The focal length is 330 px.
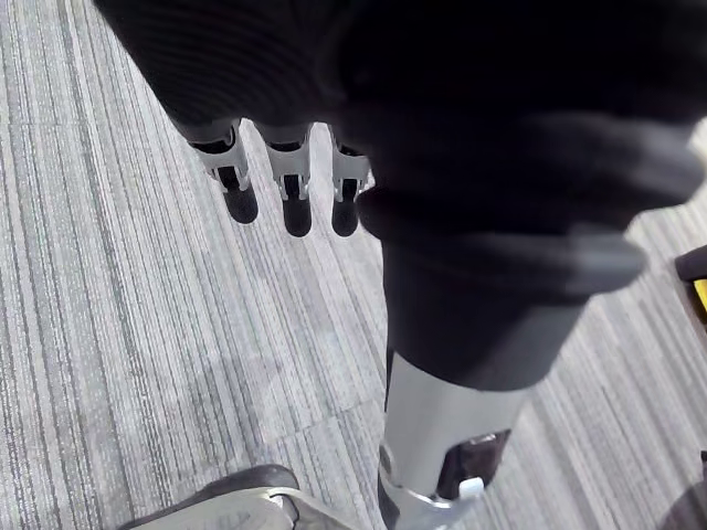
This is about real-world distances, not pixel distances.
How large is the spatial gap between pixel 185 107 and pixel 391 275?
0.209ft

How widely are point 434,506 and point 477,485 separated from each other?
0.041 feet

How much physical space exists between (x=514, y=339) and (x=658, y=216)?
1.132 meters

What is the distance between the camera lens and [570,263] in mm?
57

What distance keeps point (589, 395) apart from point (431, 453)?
0.626m

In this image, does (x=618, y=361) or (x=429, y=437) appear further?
(x=618, y=361)

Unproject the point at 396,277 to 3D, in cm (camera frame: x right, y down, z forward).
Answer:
(0.7, 0.0, 6.7)

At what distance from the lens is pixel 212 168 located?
141mm

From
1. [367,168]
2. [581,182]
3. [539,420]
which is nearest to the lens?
[581,182]

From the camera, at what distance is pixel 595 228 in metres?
0.057

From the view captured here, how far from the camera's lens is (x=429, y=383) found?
68 mm

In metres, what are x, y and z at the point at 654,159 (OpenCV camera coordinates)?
(0.048, -0.019, 0.054)

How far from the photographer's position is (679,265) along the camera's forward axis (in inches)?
32.90

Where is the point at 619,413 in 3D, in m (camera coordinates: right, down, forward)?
(0.443, 0.238, 0.575)

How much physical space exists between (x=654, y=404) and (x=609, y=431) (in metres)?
0.154

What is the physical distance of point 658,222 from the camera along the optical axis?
2.858 feet

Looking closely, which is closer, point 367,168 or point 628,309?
point 367,168

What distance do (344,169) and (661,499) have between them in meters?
0.781

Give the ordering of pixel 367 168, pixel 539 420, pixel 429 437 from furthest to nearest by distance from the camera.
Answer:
pixel 539 420 → pixel 367 168 → pixel 429 437

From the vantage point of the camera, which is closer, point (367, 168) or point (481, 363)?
point (481, 363)

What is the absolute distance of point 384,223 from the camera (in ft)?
0.205

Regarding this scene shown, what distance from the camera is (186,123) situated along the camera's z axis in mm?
88

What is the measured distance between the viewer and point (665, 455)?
590 mm
